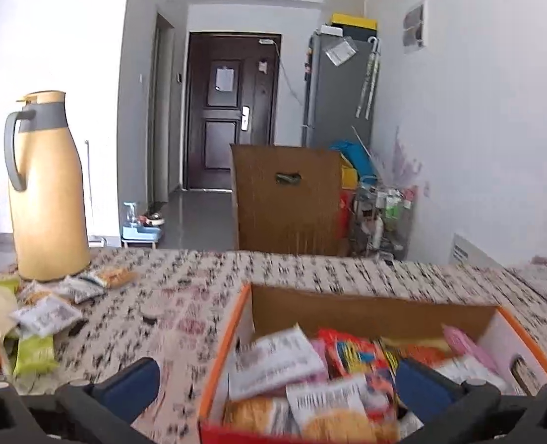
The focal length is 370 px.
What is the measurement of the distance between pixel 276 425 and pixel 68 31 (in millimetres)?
3003

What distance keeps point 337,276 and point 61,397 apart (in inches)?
22.84

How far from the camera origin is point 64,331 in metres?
0.40

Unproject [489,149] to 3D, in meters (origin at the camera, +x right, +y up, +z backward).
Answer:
(0.882, 0.323, -1.327)

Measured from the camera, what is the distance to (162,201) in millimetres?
3971

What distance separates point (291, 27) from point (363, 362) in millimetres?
4730

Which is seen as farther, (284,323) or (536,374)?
(284,323)

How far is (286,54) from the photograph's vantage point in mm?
4386

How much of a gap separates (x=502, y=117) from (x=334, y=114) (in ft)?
6.11

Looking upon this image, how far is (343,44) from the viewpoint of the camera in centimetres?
281.2

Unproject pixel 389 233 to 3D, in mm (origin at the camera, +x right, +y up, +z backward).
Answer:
(710, -61, -2201)

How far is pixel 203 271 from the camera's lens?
2.008 ft

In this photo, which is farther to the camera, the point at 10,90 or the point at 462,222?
the point at 10,90

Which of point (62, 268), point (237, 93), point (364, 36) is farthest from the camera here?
point (237, 93)

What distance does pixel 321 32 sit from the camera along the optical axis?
2797mm

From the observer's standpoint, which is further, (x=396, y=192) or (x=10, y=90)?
(x=10, y=90)

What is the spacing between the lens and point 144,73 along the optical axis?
298.1 cm

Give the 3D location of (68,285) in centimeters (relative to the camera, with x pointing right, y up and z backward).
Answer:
(-30.8, -8.7, -49.0)

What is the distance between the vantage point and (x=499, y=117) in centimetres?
125.2

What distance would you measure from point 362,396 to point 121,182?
9.068ft

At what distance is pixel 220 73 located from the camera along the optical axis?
14.679 ft

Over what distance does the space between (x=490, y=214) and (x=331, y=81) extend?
6.502ft

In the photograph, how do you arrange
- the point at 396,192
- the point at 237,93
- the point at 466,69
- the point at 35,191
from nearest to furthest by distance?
1. the point at 35,191
2. the point at 466,69
3. the point at 396,192
4. the point at 237,93
